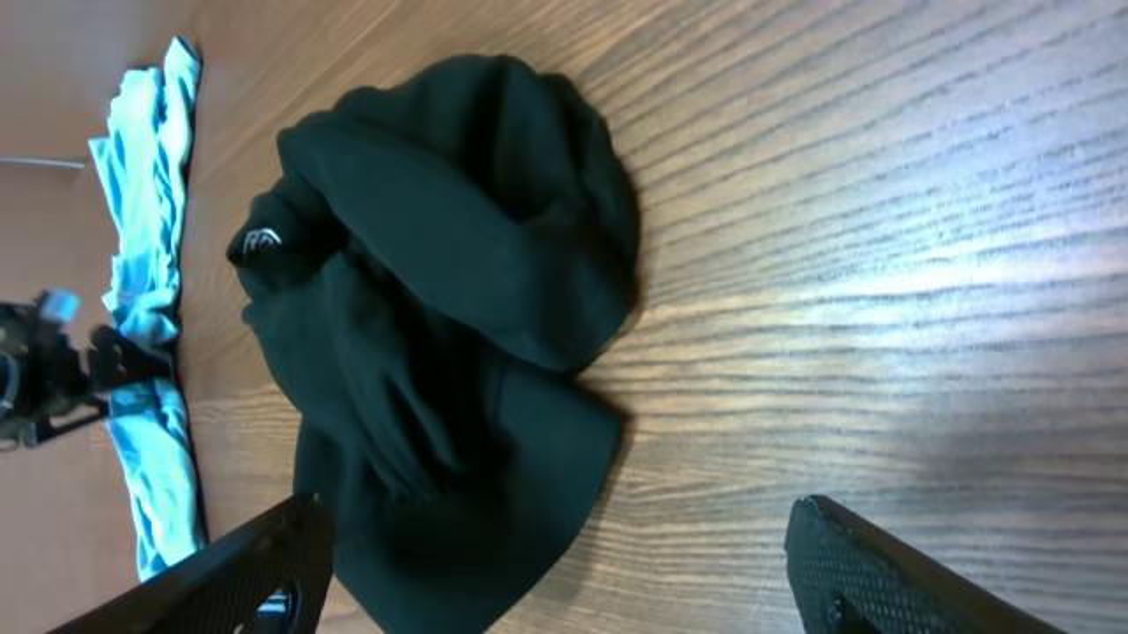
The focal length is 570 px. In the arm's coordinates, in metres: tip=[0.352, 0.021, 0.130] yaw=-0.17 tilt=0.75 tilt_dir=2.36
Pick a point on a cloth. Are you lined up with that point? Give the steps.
Cloth: pixel (432, 249)
Where the gripper would land, going straight down: (796, 404)
Gap right in the image ≈ -0.116 m
Gap up in the image ≈ 0.056 m
Image right, in the arm's axes = (cos(yaw), sin(yaw)) = (cos(-0.17), sin(-0.17)) = (0.986, -0.169)
Image up, in the arm's axes = (-sin(yaw), cos(yaw)) = (0.169, 0.986)
Move = gap right · image right + gap up · image up = -0.116 · (0.986, -0.169) + 0.056 · (0.169, 0.986) = (-0.105, 0.075) m
New position = tip + move = (0.352, 0.021) + (-0.105, 0.075) = (0.247, 0.096) m
Distance to move = √((-0.105)² + 0.075²) = 0.129 m
Lined up (within 0.02 m)? 0.129 ≥ 0.02, so no
